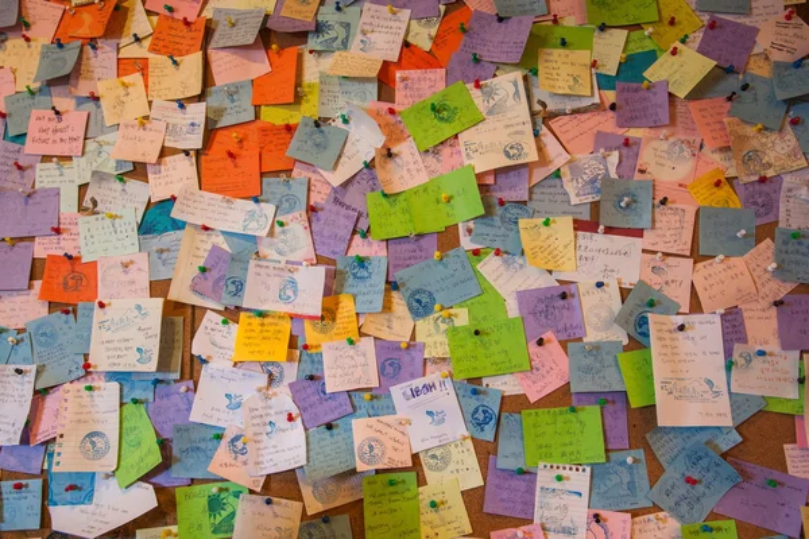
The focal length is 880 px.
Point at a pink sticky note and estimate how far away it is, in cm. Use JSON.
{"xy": [545, 368], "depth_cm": 109.5}
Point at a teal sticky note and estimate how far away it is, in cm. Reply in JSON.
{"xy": [437, 283], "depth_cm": 112.1}
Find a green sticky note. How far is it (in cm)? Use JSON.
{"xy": [564, 435], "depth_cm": 108.4}
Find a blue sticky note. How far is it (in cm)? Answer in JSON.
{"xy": [689, 495], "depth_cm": 106.2}
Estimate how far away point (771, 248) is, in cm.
108.9
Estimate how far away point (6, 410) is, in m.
1.156
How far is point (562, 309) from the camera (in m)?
1.099
